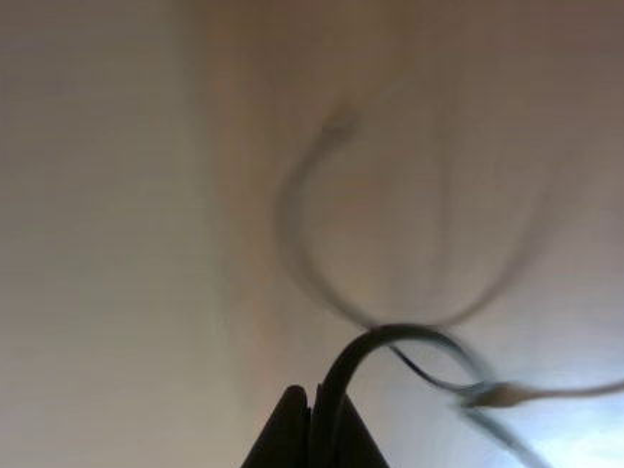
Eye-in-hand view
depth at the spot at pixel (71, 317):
35.3cm.
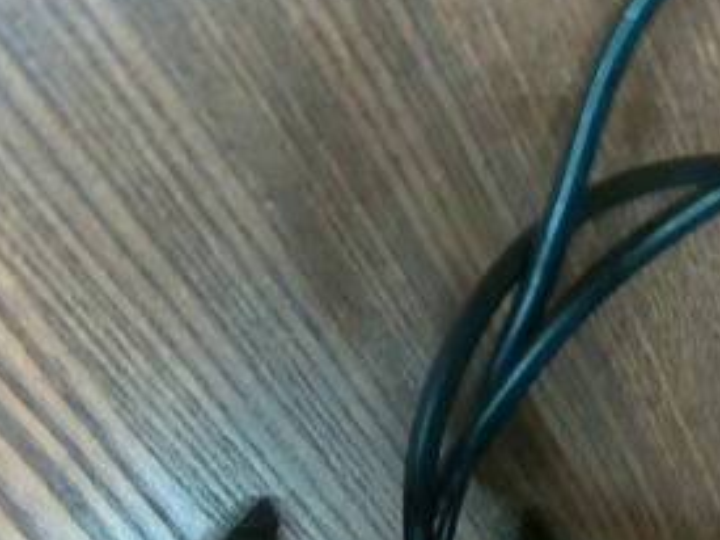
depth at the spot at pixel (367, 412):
11.7cm.
